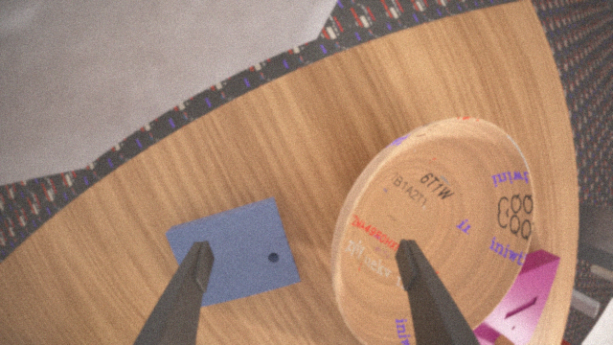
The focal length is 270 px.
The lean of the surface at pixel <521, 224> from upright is 9 degrees.
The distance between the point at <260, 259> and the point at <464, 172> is 14.1 cm.
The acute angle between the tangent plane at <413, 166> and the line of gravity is 46 degrees.
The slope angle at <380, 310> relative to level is 60 degrees.
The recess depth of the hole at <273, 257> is 1.0 cm.
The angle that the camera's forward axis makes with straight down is 11 degrees.
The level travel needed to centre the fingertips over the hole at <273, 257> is 2.3 cm.
